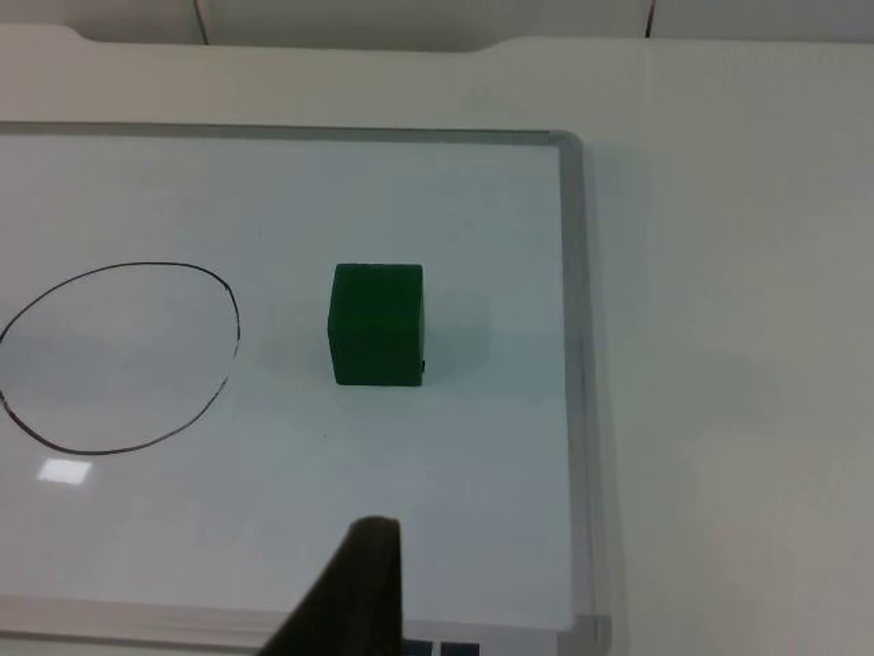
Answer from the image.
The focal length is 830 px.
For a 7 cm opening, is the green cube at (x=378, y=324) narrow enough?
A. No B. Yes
B. Yes
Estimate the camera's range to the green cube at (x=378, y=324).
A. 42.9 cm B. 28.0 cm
A. 42.9 cm
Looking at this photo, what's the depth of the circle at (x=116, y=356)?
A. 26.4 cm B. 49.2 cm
B. 49.2 cm
